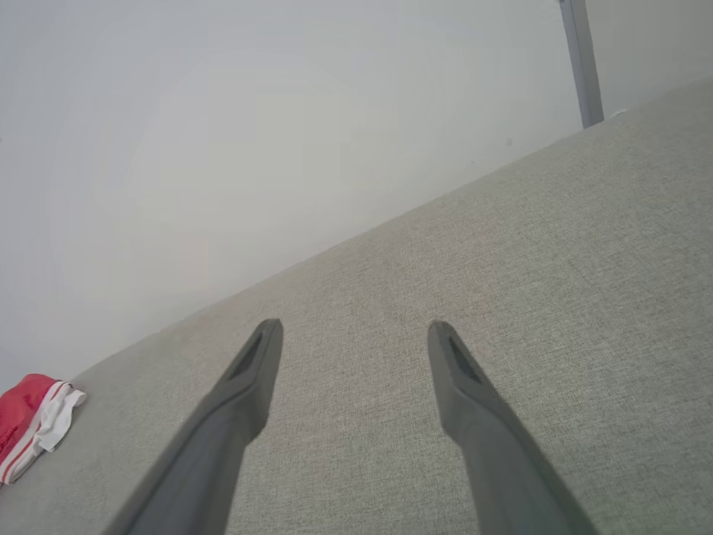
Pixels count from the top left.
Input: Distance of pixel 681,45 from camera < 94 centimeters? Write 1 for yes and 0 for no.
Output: 1
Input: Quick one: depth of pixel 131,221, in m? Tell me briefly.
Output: In camera coordinates, pixel 131,221 has a depth of 0.603 meters.
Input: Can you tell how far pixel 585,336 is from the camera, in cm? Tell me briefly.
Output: Relative to the camera, pixel 585,336 sits at a depth of 19.4 centimeters.
